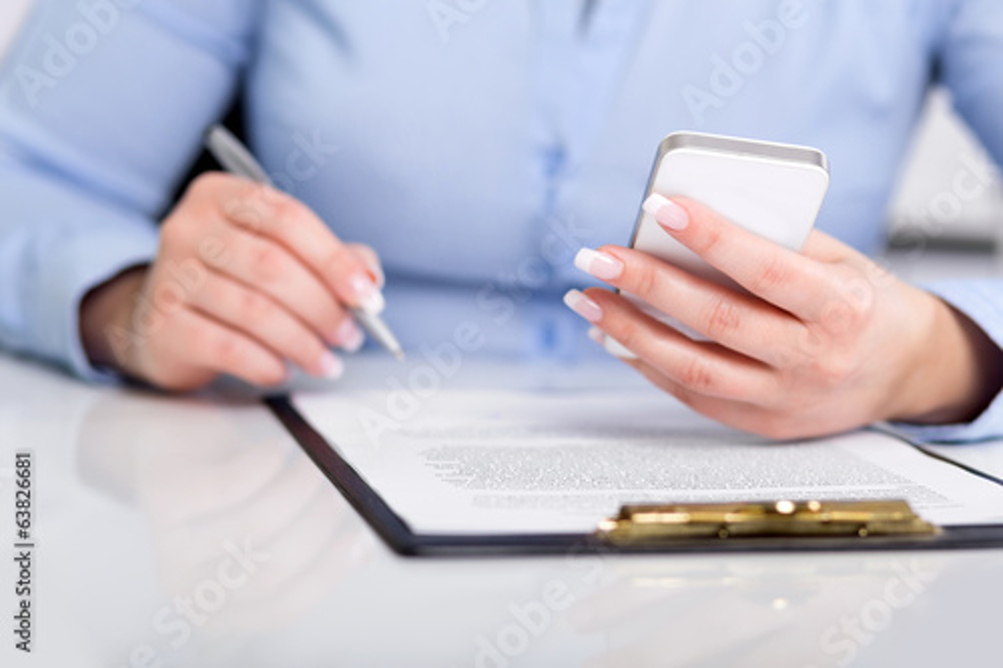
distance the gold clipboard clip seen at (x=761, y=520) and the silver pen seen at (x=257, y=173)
33.8 cm
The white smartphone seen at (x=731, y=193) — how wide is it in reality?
5.5 cm
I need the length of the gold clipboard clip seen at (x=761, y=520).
10.1 cm
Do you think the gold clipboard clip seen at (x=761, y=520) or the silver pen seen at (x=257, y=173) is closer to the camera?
the gold clipboard clip
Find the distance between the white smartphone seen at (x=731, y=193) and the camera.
56.0 cm
